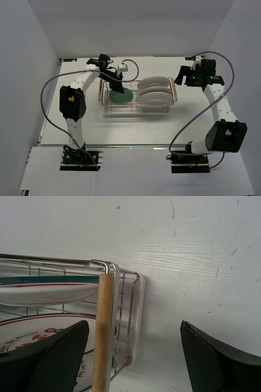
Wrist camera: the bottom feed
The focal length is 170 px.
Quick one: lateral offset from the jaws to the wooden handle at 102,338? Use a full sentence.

The left-right offset of the wooden handle at 102,338 with respect to the end effector is 32mm to the left.

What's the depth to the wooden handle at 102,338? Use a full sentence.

The range from the camera to the wooden handle at 102,338 is 172mm.

